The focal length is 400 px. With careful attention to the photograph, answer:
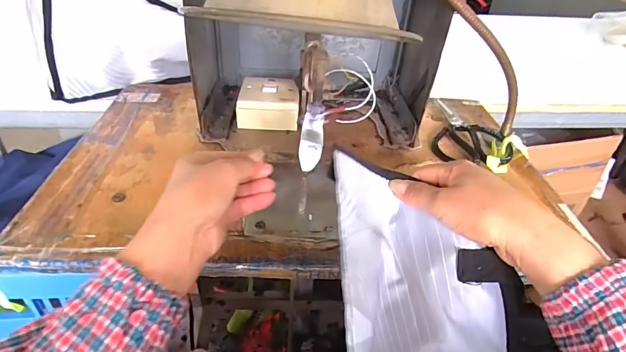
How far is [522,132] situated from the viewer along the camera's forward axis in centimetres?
107.1

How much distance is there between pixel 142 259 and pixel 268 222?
0.17 meters

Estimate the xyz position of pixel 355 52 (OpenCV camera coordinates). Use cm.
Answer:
(7.0, -20.6, 66.4)

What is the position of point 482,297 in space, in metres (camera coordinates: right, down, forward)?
(0.136, 0.098, 0.321)

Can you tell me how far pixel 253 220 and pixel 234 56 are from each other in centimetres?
34.2

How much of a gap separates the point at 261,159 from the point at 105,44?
41.6 cm

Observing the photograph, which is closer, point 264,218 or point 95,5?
point 264,218

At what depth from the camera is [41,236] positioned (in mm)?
392

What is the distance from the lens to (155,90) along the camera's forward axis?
677mm

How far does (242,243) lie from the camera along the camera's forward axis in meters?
0.40

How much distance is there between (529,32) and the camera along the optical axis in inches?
48.95

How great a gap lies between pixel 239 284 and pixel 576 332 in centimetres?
112.1

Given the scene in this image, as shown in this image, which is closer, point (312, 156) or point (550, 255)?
point (550, 255)

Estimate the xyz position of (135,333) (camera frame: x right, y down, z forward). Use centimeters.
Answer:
(-10.7, 9.5, 24.0)

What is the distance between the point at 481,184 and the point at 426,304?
10.6cm

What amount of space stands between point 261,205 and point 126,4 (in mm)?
439

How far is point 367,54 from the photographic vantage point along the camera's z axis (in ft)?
2.19

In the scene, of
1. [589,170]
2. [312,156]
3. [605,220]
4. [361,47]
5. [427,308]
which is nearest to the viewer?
[427,308]

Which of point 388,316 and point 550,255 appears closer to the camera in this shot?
point 550,255

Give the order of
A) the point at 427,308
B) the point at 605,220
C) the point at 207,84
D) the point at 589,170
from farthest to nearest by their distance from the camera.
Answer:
the point at 605,220
the point at 589,170
the point at 207,84
the point at 427,308

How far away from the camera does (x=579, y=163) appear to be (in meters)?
1.07

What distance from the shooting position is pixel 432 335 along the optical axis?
31.4 centimetres

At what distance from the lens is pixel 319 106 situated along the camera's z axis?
38.9cm
